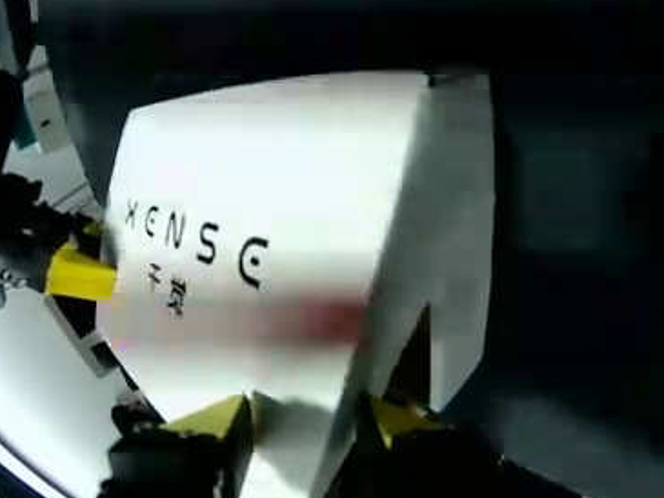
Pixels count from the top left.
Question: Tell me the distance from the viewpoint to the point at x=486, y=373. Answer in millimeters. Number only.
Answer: 186

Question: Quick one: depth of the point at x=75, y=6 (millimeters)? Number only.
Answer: 300

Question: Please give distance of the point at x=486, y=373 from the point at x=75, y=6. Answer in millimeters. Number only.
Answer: 526

